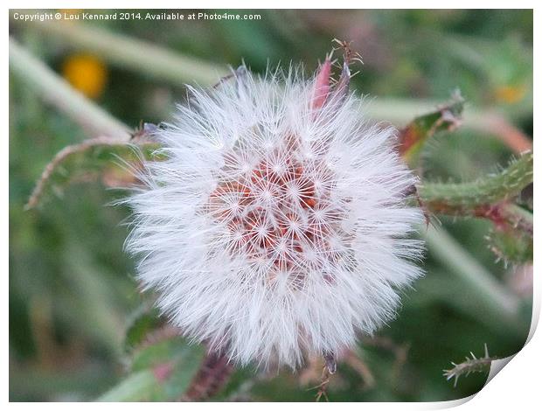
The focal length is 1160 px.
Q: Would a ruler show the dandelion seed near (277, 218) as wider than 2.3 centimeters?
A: Yep.
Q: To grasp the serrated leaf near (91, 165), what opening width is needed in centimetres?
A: Approximately 0.7 centimeters.
